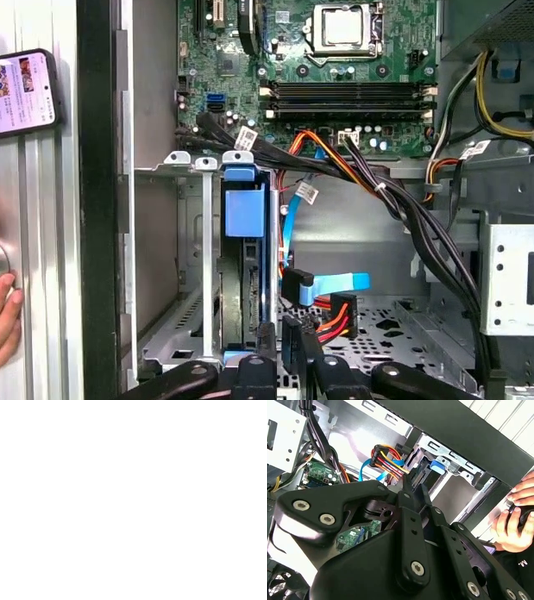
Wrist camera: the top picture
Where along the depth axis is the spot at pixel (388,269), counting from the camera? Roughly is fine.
I'd say 34 cm.

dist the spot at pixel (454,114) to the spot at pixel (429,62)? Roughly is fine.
roughly 6 cm

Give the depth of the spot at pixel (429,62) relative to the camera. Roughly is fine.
Close to 32 cm.

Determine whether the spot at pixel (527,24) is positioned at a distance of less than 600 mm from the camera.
yes

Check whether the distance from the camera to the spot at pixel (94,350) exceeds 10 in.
no

